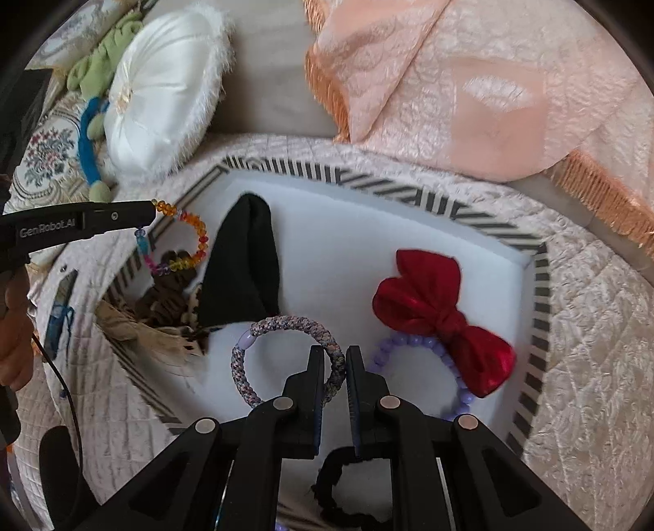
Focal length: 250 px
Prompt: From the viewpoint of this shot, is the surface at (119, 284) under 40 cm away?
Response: Yes.

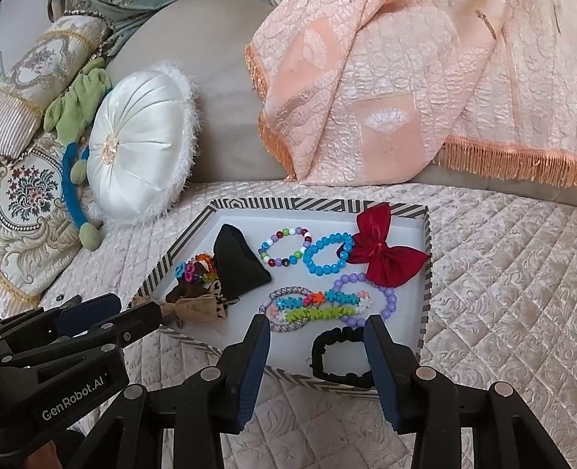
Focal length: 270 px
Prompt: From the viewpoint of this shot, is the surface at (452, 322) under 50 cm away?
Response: Yes.

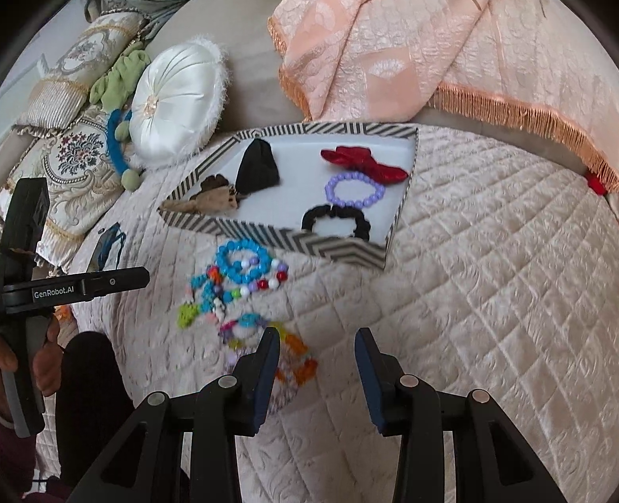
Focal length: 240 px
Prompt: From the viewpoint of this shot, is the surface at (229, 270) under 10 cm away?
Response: No.

